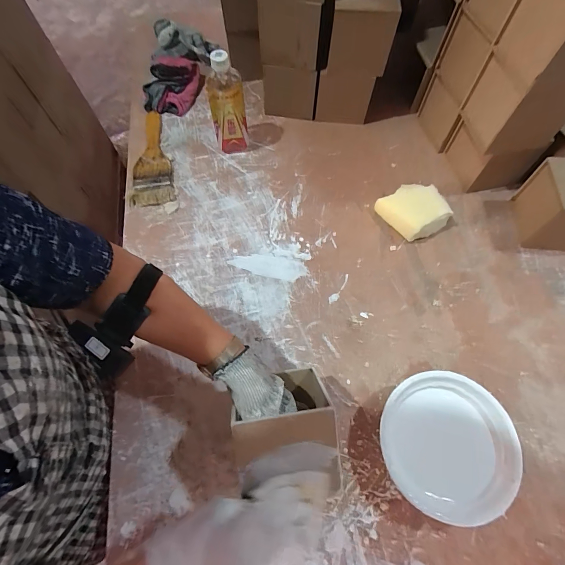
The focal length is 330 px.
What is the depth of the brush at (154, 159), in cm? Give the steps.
Edge pixels: (146, 113), (156, 205)
Actual size across the line of sight ≈ 19.4 cm
Size in pixels = √((156 - 146)² + (205 - 113)²) = 93 px
Distance = focal length × actual size / size in pixels = 330 × 19.4 / 93 = 68.8 cm
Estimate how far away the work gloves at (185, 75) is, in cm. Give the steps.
Edge pixels: (183, 26), (149, 112)
Actual size across the line of sight ≈ 21.5 cm
Size in pixels = √((183 - 149)² + (112 - 26)²) = 92 px
Distance = focal length × actual size / size in pixels = 330 × 21.5 / 92 = 77.1 cm
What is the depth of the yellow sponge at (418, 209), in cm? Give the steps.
Edge pixels: (389, 225), (441, 195)
Actual size across the line of sight ≈ 11.1 cm
Size in pixels = √((441 - 389)² + (225 - 195)²) = 60 px
Distance = focal length × actual size / size in pixels = 330 × 11.1 / 60 = 61.0 cm
